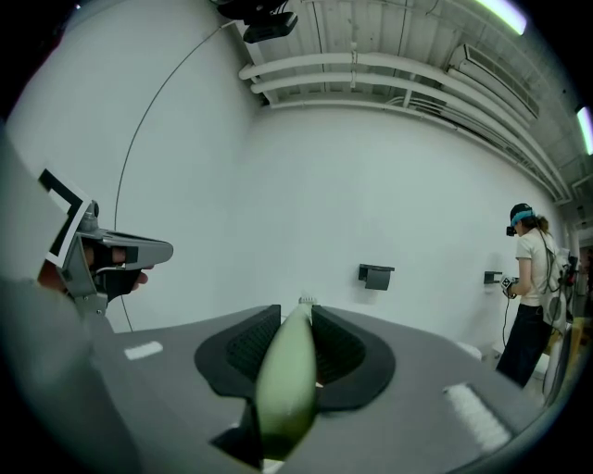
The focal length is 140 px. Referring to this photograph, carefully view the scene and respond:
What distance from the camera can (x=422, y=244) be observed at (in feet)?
2.370

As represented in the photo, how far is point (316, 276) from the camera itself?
2.717 ft

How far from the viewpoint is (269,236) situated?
93.8cm

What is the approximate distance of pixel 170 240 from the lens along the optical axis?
623 millimetres

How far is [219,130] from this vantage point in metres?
0.825

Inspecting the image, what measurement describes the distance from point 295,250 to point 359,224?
436 mm

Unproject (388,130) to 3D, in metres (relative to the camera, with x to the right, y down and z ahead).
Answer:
(0.804, -0.933, 0.914)

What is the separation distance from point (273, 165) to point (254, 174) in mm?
177

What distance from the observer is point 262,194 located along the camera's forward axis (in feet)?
3.319

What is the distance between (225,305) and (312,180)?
1.114 m

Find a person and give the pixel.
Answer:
(528, 277)

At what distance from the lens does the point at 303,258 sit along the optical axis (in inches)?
34.05

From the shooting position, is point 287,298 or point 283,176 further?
point 283,176

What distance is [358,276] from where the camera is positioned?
77.8cm

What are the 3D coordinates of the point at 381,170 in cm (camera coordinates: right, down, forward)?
(61.0, -47.7, 86.6)

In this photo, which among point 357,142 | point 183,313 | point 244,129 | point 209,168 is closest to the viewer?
point 183,313

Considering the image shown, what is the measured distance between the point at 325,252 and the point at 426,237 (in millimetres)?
690

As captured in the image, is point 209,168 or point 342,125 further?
point 342,125
